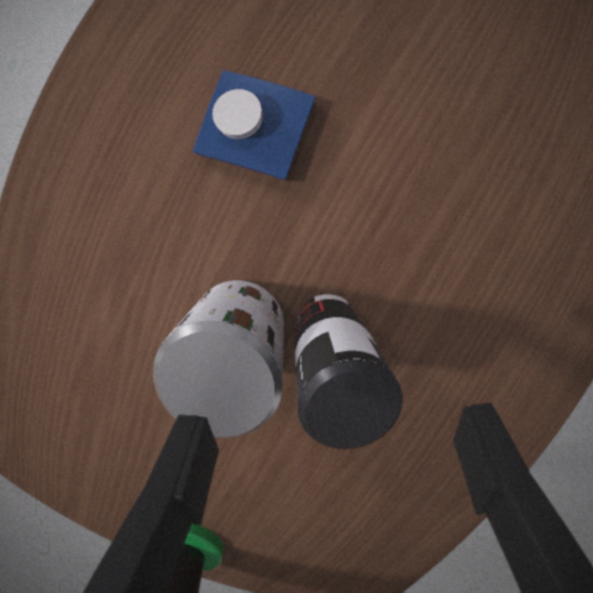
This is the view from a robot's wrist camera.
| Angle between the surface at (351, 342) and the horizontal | 90 deg |
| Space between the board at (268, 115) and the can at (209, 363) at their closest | 0.083 m |
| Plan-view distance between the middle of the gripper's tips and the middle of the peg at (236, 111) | 0.141 m |
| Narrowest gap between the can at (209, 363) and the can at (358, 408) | 0.008 m |
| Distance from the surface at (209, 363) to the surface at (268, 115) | 0.177 m |
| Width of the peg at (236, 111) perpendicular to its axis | 0.034 m |
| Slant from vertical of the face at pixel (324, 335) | 0 deg |
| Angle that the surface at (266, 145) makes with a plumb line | 90 deg |
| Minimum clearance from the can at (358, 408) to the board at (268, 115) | 0.093 m |
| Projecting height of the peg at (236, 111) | 0.016 m |
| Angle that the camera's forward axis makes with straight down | 14 deg |
